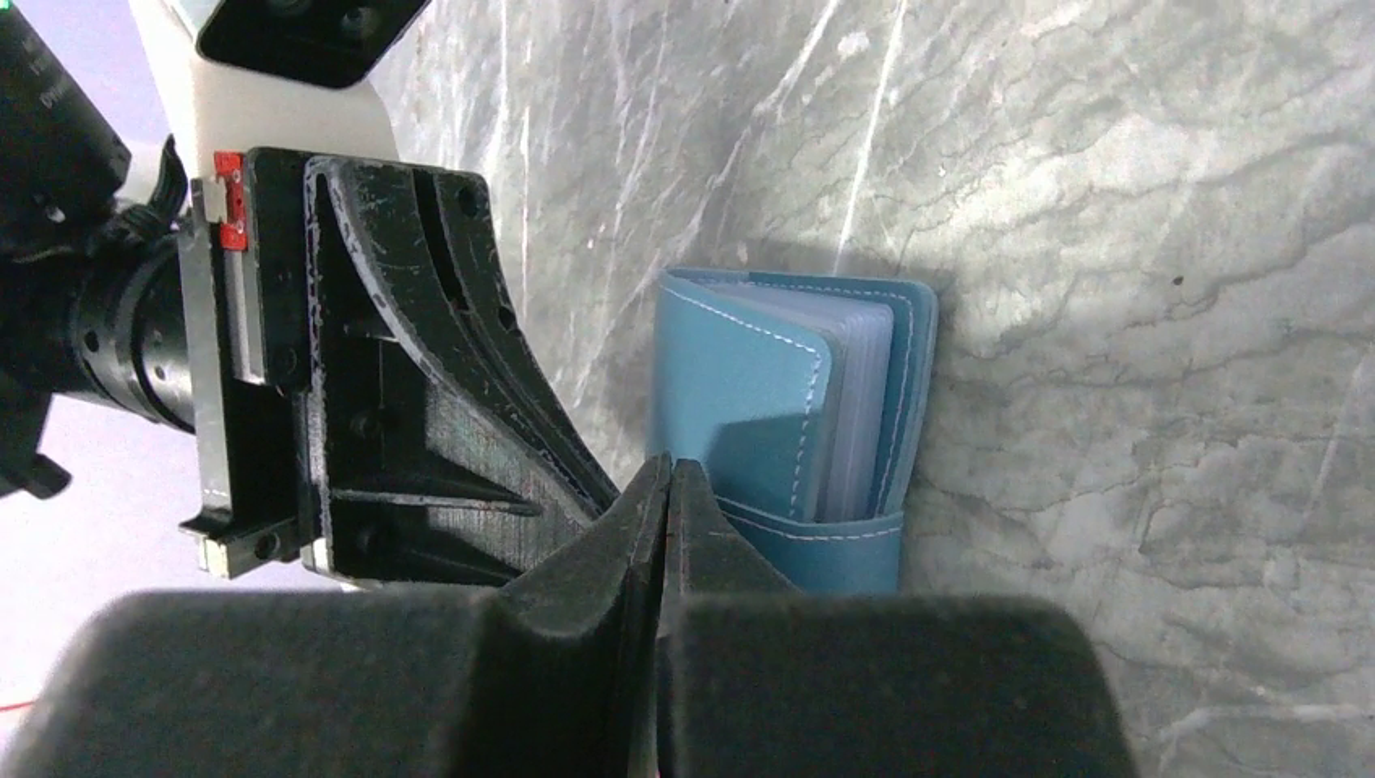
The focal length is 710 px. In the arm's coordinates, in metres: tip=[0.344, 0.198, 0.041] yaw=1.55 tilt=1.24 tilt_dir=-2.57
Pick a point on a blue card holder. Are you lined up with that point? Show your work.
Blue card holder: pixel (746, 381)
Going straight down, the gripper lands at: (792, 467)
Gap right in the image ~ 0.013 m (as if seen from straight overhead; perspective puts the point's pixel left of the landing spot)
Gap up in the image ~ 0.019 m
Image right, in the arm's axes = (cos(yaw), sin(yaw)) = (cos(1.55), sin(1.55)) = (0.021, 1.000)
Image up, in the arm's axes = (-sin(yaw), cos(yaw)) = (-1.000, 0.021)
Move = gap right * image right + gap up * image up = 0.013 * (0.021, 1.000) + 0.019 * (-1.000, 0.021) = (-0.019, 0.013) m
New position = tip + move = (0.344, 0.198) + (-0.019, 0.013) = (0.325, 0.211) m
Distance to move = sqrt((-0.019)**2 + 0.013**2) = 0.023 m
Lined up (within 0.02 m)? 0.023 >= 0.02, so no
